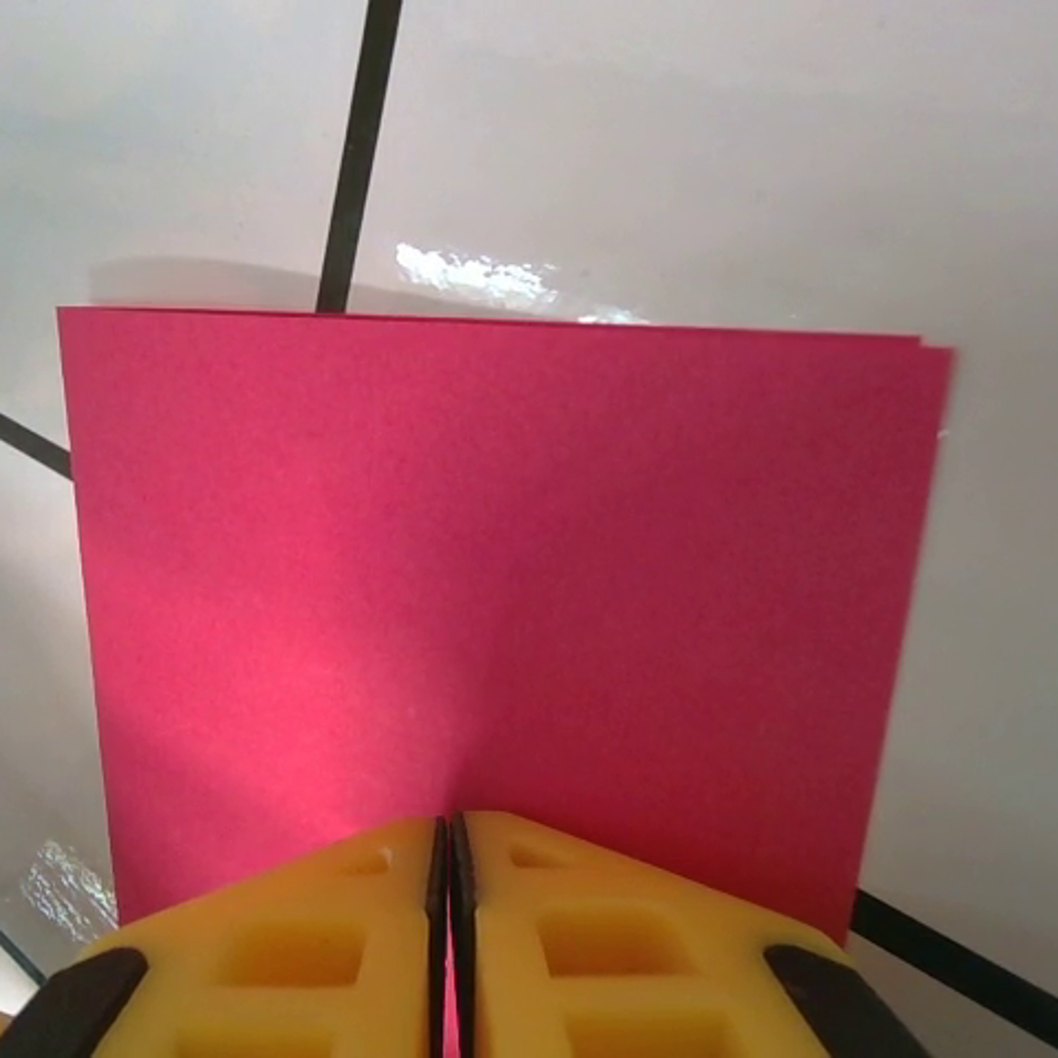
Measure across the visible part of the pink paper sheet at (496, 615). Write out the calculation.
Actual span: about 4.9 cm
Edge pixels: (491, 806), (505, 322)
Apparent span = sqrt((505 - 491)^2 + (806 - 322)^2) = 484 px
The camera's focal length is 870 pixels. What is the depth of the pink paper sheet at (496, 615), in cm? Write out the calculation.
Depth = focal length * actual span / apparent span = 870 * 4.9 / 484 = 8.8 cm
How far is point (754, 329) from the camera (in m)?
0.068
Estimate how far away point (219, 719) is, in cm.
11.2
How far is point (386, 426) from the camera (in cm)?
8.7
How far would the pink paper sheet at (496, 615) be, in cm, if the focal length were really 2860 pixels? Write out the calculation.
Depth = focal length * actual span / apparent span = 2860 * 4.9 / 484 = 29.0 cm
